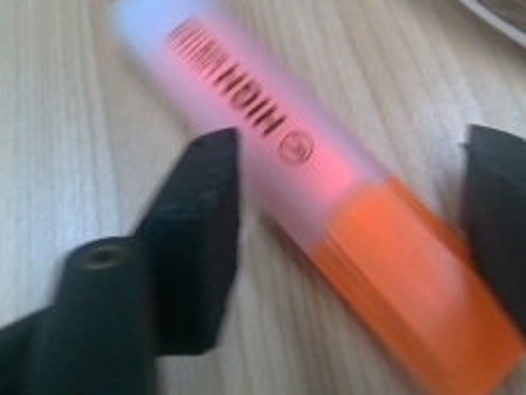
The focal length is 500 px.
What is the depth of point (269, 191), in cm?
10.6
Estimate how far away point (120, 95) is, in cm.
13.0
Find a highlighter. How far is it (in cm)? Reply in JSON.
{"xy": [380, 246], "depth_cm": 9.7}
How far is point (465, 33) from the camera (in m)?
0.13
